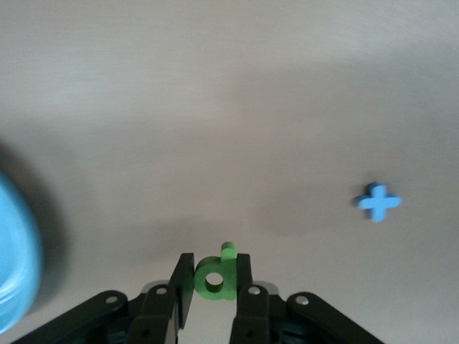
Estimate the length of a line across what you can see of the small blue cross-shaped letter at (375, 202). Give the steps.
Physical size ~ 2.3 cm
Opposite edges: (367, 212), (387, 190)
Size in the image = sqrt((387 - 367)**2 + (212 - 190)**2) = 30 px
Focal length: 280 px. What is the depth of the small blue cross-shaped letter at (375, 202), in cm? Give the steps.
Distance from the camera = focal length * physical size / size in the image = 280 * 2.3 / 30 = 21.5 cm
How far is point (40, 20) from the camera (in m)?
0.181
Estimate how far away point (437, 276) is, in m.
0.234
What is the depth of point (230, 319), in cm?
25.5
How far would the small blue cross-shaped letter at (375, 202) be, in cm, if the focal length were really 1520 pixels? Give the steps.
Distance from the camera = focal length * physical size / size in the image = 1520 * 2.3 / 30 = 116.5 cm
